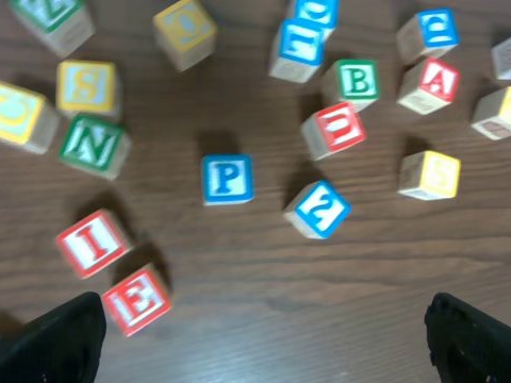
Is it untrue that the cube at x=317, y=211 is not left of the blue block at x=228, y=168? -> no
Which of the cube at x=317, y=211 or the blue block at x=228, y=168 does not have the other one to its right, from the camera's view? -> the cube
